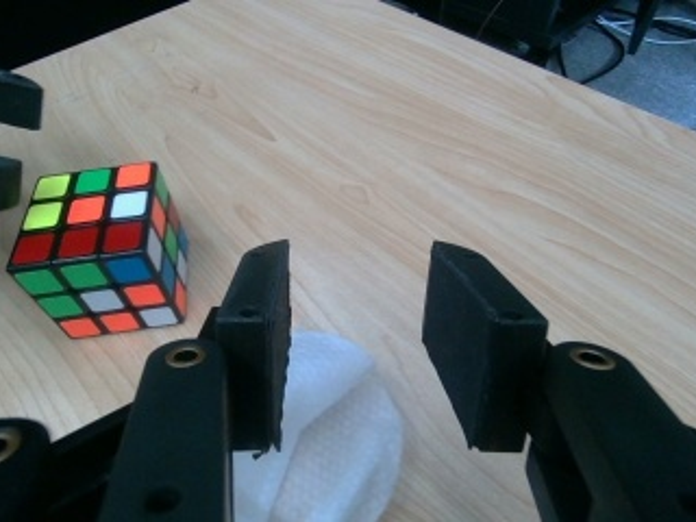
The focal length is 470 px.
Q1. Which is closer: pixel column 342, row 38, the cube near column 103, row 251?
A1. The cube near column 103, row 251.

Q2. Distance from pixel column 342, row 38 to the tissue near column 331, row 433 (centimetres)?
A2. 32.8cm.

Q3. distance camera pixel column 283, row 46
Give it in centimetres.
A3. 38.7cm.

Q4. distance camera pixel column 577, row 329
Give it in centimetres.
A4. 22.3cm.

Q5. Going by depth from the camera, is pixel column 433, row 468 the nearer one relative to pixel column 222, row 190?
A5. Yes.

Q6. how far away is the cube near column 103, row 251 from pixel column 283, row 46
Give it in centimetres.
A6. 27.6cm.

